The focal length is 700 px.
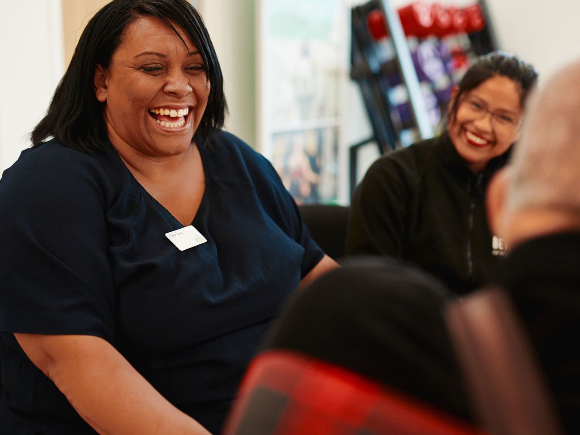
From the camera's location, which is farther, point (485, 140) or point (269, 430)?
point (485, 140)

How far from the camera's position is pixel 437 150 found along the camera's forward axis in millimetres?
1943

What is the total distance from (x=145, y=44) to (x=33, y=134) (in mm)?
281

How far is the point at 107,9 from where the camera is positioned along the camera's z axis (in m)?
1.37

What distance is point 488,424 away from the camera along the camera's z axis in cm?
45

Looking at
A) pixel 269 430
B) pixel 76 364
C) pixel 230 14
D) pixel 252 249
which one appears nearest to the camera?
pixel 269 430

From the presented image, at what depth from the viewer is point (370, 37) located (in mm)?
4318

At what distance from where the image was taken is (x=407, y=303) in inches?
21.2

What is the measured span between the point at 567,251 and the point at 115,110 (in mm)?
1078

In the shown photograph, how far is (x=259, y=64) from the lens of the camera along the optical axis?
3673mm

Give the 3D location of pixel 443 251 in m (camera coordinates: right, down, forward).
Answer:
(0.41, 0.09, 1.85)

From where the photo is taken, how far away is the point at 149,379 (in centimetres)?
125

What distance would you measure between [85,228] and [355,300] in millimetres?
755

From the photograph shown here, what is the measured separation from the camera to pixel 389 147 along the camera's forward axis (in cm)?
438

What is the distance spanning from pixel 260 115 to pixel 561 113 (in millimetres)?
3240

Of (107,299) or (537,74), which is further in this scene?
(537,74)

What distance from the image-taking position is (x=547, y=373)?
0.47 meters

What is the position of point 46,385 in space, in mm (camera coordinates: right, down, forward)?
(-413, 285, 1209)

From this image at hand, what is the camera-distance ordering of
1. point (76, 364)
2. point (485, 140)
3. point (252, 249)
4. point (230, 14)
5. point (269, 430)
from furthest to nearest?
point (230, 14) > point (485, 140) > point (252, 249) > point (76, 364) > point (269, 430)

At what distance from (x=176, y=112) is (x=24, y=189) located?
1.27ft

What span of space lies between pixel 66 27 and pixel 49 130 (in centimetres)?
195

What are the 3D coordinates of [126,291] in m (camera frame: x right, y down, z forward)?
(-0.28, 0.13, 1.23)

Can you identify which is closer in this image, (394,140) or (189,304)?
(189,304)
